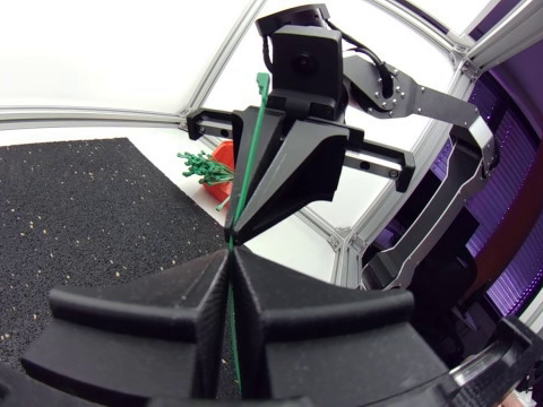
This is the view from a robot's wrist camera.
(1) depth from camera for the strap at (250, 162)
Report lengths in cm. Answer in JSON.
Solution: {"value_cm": 11.7}
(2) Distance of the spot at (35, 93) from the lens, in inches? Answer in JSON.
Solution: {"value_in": 12.9}
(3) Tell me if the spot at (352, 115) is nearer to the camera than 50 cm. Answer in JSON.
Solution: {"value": false}
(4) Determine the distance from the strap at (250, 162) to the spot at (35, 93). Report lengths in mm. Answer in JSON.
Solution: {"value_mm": 560}
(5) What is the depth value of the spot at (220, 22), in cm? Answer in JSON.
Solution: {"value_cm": 67.5}
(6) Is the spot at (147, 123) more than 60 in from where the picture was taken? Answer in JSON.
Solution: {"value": false}
